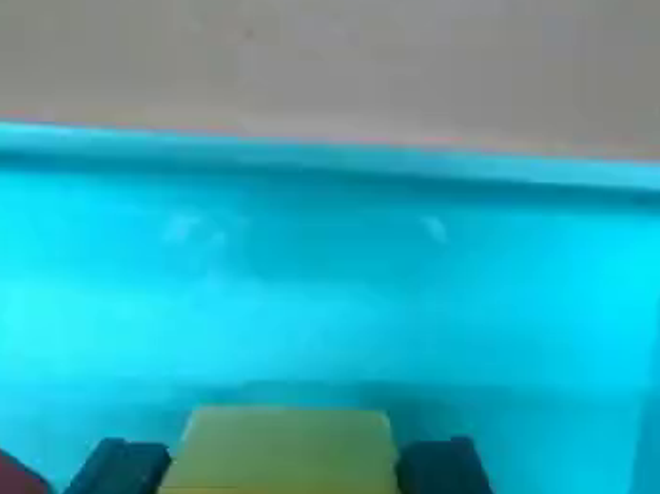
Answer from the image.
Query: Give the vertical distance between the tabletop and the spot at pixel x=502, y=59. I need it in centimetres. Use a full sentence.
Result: Relative to the tabletop, the height of the spot at pixel x=502, y=59 is 0.0 cm.
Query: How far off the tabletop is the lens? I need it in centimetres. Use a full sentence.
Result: The camera is 21.5 cm above the tabletop.
